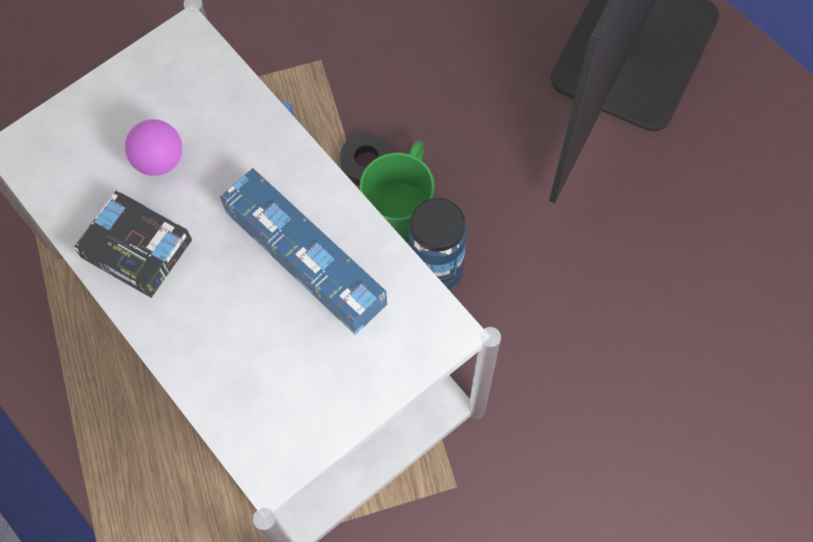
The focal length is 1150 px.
Query: how far away is the mug at [398, 186] from the camera in this shot
(A) 2.1ft
(B) 7.3ft
(C) 3.2ft
(D) 4.8ft
Result: D
Query: Depth to the ball at [153, 147], please.
(A) 5.5ft
(B) 8.3ft
(C) 3.7ft
Result: C
Query: What distance is the box at [304, 251] from the camera at?
(A) 11.1ft
(B) 5.2ft
(C) 3.6ft
(D) 7.6ft
Result: C
Query: If you measured straight from the jar at [439, 238] to the ball at [153, 147] with a ruler, what would you get?
(A) 0.3ft
(B) 2.2ft
(C) 1.1ft
(D) 0.6ft
Result: C
Query: Is the jar at [439, 238] more in the foreground than the spot at [738, 0]?
(A) Yes
(B) No
Result: A
Query: Of the spot at [611, 237] and the spot at [331, 461], which has the smaller depth?
(A) the spot at [611, 237]
(B) the spot at [331, 461]
Result: B
Query: Which object lies further away from the lens, the spot at [478, 394] or the spot at [10, 21]?
(A) the spot at [10, 21]
(B) the spot at [478, 394]
Result: A
Query: In this picture, how far from the camera is the spot at [400, 225]?
(A) 2.2ft
(B) 6.5ft
(C) 3.2ft
(D) 4.5ft
Result: D
